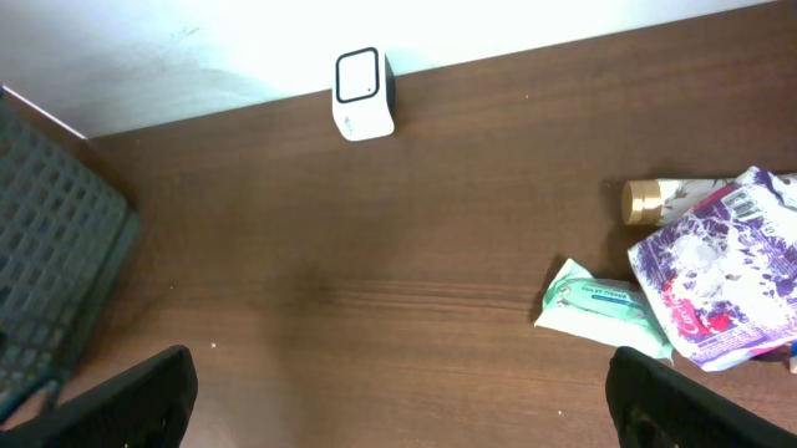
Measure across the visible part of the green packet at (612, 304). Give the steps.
True size ≈ 6.0 cm
Endpoints: (602, 342), (618, 282)
Apparent size = sqrt((618 - 602)^2 + (342 - 282)^2) = 62 px
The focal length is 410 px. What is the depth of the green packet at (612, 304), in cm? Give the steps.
Distance = focal length * true size / apparent size = 410 * 6.0 / 62 = 39.7 cm
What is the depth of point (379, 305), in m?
0.507
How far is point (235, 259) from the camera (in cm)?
62.8
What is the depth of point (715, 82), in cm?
49.7
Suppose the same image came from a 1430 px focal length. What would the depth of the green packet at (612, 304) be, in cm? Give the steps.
Distance = focal length * true size / apparent size = 1430 * 6.0 / 62 = 138.4 cm
